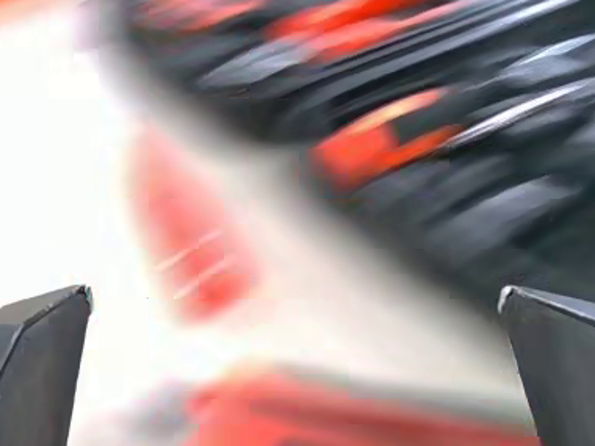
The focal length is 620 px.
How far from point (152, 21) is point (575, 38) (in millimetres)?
192

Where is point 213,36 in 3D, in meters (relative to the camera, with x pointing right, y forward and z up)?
(-0.037, 0.274, 0.080)

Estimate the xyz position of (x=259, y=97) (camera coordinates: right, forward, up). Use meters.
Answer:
(-0.015, 0.243, 0.048)

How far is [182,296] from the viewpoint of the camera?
7.26 inches

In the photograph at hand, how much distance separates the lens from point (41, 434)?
75mm

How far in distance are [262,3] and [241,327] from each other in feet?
0.60

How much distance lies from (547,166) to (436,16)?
0.11 metres

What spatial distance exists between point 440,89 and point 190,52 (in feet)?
0.34

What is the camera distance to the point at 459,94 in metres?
0.25

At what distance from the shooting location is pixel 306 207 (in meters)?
0.22

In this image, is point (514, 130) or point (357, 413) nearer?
point (357, 413)

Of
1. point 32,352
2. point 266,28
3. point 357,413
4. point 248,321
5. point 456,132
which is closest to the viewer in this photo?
point 32,352

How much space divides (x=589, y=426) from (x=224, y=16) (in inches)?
9.88

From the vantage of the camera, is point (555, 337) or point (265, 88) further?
point (265, 88)

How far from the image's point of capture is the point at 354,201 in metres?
0.21

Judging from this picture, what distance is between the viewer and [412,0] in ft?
1.05

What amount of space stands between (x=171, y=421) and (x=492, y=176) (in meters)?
0.13

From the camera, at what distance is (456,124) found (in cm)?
23.6

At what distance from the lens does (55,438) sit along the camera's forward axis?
81 mm

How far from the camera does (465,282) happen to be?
0.607 ft

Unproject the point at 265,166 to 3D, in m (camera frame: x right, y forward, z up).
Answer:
(-0.013, 0.239, 0.021)

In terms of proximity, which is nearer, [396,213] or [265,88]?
[396,213]

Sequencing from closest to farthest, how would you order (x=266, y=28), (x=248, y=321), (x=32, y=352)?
(x=32, y=352)
(x=248, y=321)
(x=266, y=28)
